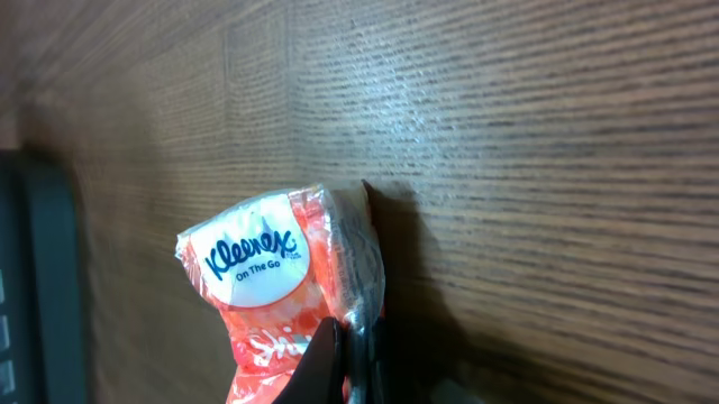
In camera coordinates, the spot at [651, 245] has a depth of 2.6 in.
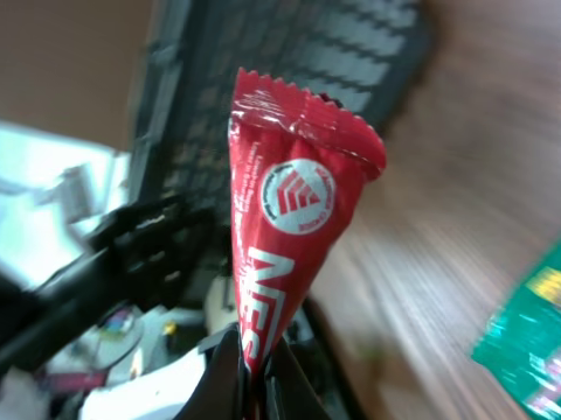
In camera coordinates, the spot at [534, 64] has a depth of 13.1 in.
